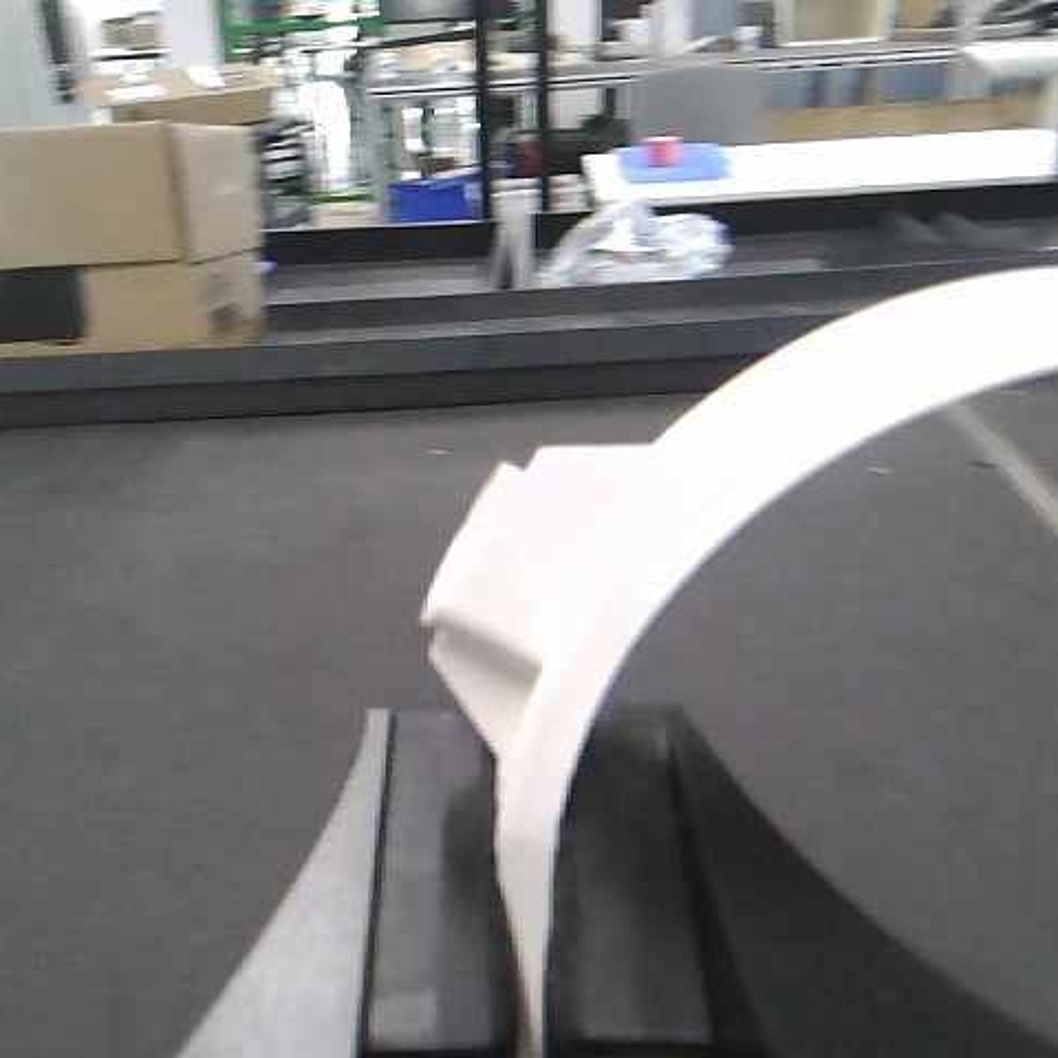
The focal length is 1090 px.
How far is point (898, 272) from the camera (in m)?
1.270
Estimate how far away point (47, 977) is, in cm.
51.1
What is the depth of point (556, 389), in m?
1.095
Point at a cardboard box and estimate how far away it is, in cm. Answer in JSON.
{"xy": [80, 236], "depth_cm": 106.8}
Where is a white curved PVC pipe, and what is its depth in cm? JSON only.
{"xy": [571, 552], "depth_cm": 10.0}
